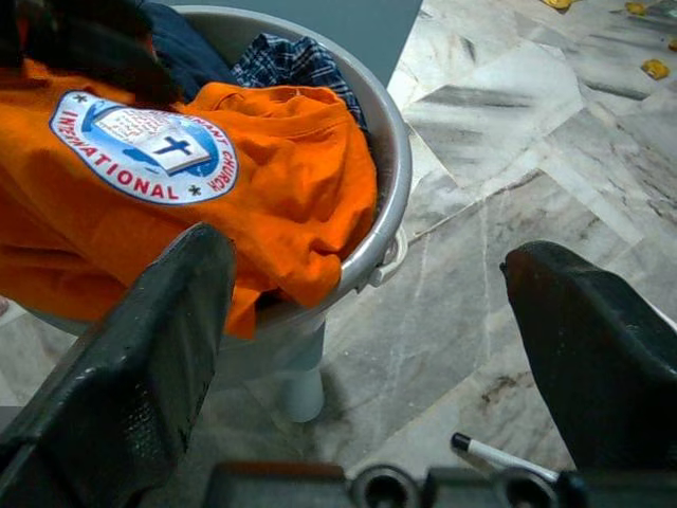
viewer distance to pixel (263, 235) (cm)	22.1
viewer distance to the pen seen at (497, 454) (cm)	72.7
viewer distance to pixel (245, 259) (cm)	21.1
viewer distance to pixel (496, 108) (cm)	119.3
